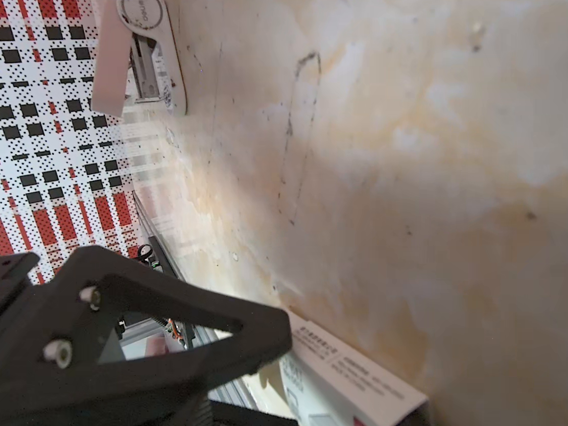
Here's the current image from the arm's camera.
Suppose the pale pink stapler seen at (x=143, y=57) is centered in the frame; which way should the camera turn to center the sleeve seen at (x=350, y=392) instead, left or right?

right

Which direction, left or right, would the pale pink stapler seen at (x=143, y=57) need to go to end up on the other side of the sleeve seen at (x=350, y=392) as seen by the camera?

right

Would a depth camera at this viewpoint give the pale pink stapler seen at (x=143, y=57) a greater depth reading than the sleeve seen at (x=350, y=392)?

yes

